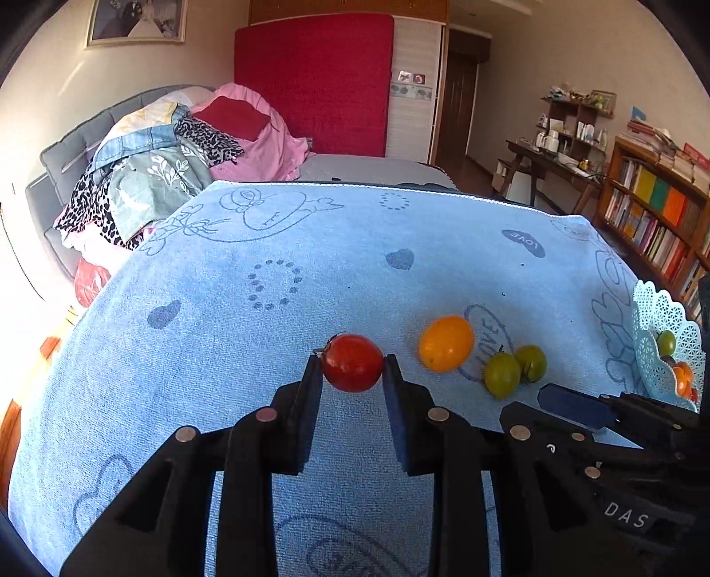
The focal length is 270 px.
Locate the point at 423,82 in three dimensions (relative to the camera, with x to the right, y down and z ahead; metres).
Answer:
(0.835, -2.474, 2.427)

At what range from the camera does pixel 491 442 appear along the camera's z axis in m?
0.068

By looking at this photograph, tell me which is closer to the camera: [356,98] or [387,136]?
[356,98]

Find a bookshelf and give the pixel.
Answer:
(657, 209)

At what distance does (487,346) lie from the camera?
7.95 inches

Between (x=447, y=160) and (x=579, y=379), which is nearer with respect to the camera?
(x=579, y=379)

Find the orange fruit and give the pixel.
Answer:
(446, 343)

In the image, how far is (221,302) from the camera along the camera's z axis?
0.711ft

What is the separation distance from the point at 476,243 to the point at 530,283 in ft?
0.294

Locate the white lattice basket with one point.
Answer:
[646,355]

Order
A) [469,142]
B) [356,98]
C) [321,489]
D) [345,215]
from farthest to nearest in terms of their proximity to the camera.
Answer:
1. [469,142]
2. [356,98]
3. [345,215]
4. [321,489]

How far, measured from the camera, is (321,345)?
0.629 feet

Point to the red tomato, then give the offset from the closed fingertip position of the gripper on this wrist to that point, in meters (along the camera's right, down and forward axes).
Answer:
(353, 363), offset (0.001, -0.005, -0.019)

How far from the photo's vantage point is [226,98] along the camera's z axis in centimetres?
134.2

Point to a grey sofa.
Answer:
[58,164]

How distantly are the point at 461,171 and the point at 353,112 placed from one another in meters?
1.961

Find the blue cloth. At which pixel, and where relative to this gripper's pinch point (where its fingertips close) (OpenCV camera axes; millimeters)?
(311, 275), offset (-38, -51, 119)

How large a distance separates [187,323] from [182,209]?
0.259m

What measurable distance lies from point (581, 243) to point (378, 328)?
17.16 inches

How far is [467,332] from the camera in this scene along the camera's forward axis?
176 millimetres

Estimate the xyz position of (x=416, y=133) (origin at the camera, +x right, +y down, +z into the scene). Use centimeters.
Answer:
(76.9, -190.5, 280.1)

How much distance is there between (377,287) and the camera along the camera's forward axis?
0.246 meters

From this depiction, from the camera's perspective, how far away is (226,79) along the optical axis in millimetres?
2104
